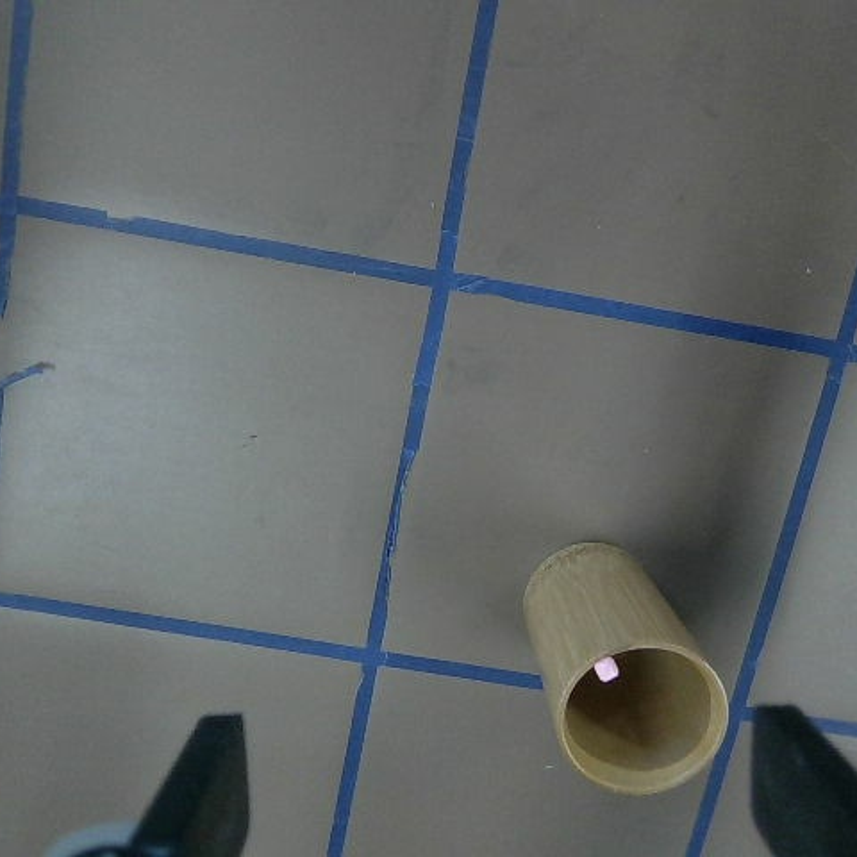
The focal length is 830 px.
Check whether the width of the bamboo holder seen at (636, 700) is under 3.6 cm. (Y/N)
N
The bamboo holder seen at (636, 700) length?
14 cm
What depth would a depth sensor at the camera report for the bamboo holder seen at (636, 700)?
46 cm
